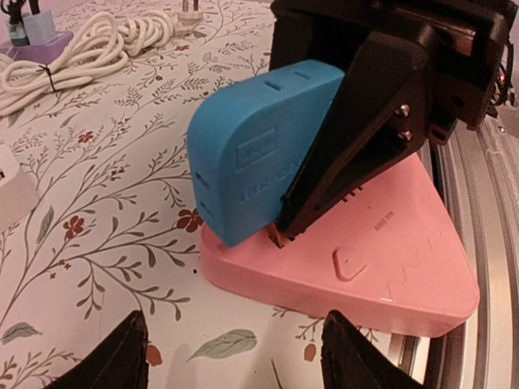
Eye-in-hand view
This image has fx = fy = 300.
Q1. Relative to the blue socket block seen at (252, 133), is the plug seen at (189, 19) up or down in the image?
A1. up

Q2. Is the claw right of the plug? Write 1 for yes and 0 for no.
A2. 1

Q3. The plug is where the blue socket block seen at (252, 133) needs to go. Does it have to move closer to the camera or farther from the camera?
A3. farther

